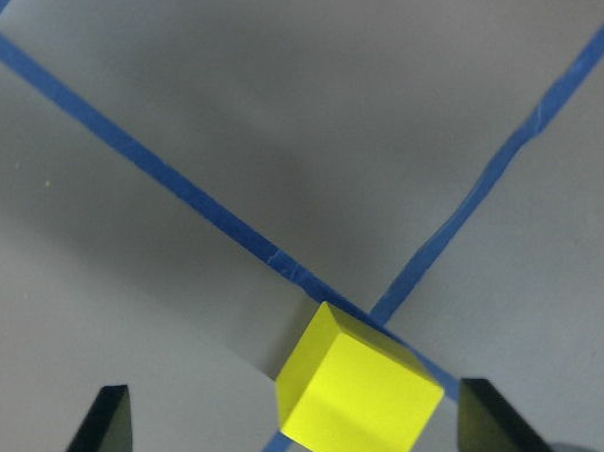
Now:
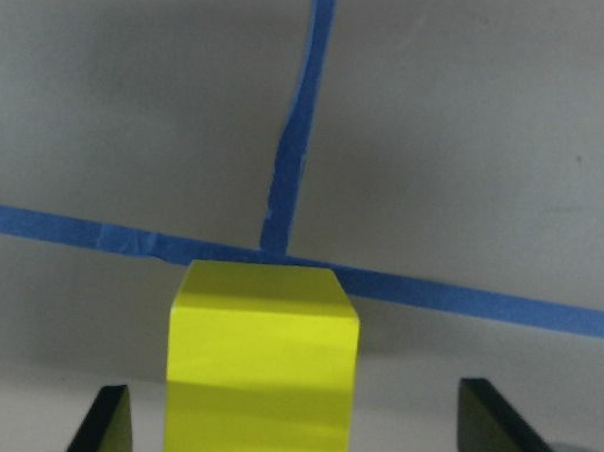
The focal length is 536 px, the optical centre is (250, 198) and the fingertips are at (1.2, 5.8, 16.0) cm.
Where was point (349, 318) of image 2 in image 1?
[438, 387]
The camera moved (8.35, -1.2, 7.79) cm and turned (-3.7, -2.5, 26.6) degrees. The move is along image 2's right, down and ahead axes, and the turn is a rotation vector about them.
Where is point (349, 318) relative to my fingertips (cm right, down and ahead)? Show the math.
Same point in image 1: (438, 387)
Lens distortion: small
Without the rotation = (438, 387) rotated by (3.7, 2.5, -26.6) degrees = (519, 244)
Shift in x = 519 - 349 = 170 px
Pixels from centre = 519 - 250 = 269 px
Depth = (focal length × move right - pixels from centre × move ahead) / shift = (536 × 8.35 - 269 × 7.79) / 170 = (4475.6 - 2095.51) / 170 = 2380.09 / 170 = 14.0 cm
Right of the camera = (x - centre x) × depth / focal length = (349 - 250) × 14.0 / 536 = 2.6 cm
Down from the camera = (y - centre y) × depth / focal length = (318 - 198) × 14.0 / 536 = 3.1 cm
Offset = (right, down, depth) - fingertips = (2.6, 3.1, 14.0) - (1.2, 5.8, 16.0) = (1.4, -2.7, -2.0) cm
If I closed now, would that point be between the fingertips? no
